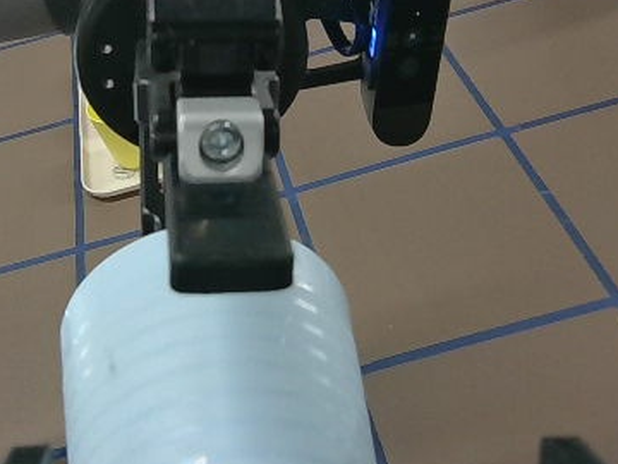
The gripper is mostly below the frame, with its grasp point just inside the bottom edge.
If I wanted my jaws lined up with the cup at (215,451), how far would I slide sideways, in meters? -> left by 0.016
